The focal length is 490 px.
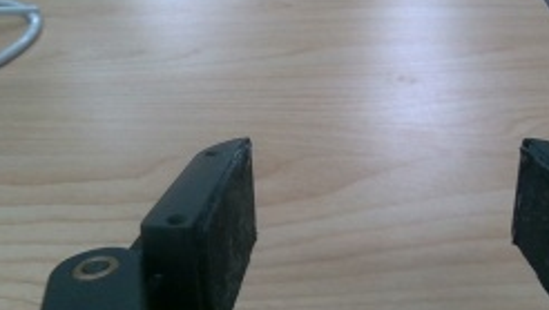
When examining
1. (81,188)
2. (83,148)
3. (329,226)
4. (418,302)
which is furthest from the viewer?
(83,148)

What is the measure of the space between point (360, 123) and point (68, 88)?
0.157 meters

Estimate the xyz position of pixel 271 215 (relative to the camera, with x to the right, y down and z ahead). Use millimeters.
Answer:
(-1, 23, 184)

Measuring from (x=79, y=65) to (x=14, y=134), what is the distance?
0.204ft

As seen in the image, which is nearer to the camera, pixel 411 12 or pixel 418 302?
pixel 418 302

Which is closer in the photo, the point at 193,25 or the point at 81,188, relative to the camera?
the point at 81,188

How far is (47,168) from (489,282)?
0.603 feet

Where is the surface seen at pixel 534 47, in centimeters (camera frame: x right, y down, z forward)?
(14.5, -6.0, 25.3)

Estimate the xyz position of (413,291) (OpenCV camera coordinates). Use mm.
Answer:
(45, 44, 151)

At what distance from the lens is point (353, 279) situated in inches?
6.19

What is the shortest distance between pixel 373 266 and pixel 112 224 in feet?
0.324

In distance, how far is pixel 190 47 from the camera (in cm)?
29.3

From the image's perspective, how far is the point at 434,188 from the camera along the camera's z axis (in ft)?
0.600

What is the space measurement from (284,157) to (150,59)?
0.120 meters

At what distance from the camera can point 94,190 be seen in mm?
208

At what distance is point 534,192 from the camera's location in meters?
0.087

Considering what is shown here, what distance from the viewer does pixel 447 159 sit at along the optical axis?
19.4 centimetres

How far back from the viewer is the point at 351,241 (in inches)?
6.67

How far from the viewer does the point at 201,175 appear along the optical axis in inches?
3.51

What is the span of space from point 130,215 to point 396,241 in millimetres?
100

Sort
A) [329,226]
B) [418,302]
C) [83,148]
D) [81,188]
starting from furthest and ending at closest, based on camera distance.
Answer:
[83,148], [81,188], [329,226], [418,302]

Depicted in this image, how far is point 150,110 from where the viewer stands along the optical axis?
9.76 inches
